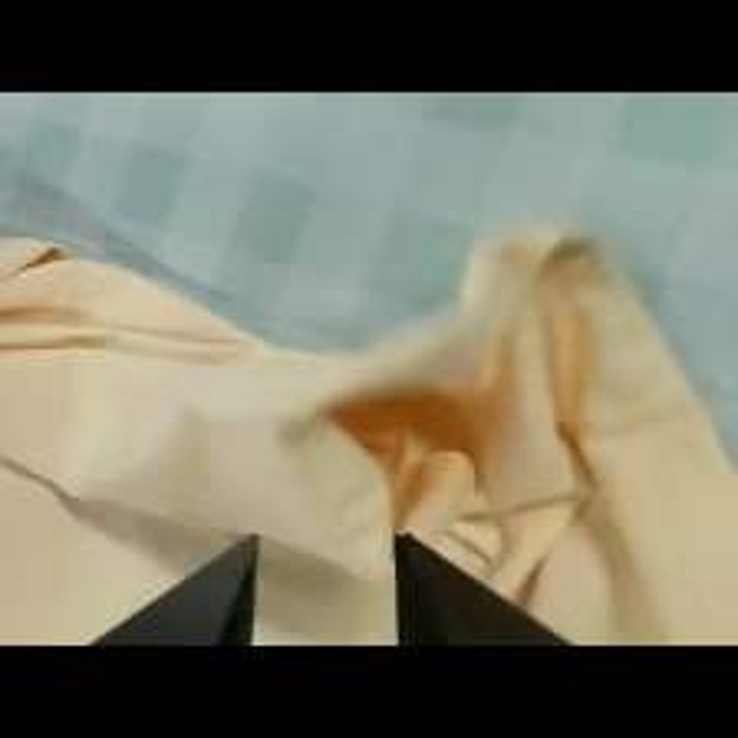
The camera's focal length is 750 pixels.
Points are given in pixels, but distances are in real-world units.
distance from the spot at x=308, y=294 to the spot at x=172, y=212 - 9.1 centimeters
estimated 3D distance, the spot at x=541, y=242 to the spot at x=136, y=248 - 20.8 centimeters
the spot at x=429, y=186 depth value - 31.7 centimeters
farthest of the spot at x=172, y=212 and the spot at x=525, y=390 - the spot at x=172, y=212
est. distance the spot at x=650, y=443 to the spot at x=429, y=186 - 13.6 centimeters
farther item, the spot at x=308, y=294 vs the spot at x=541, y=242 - the spot at x=308, y=294
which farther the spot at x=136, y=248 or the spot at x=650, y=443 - the spot at x=136, y=248
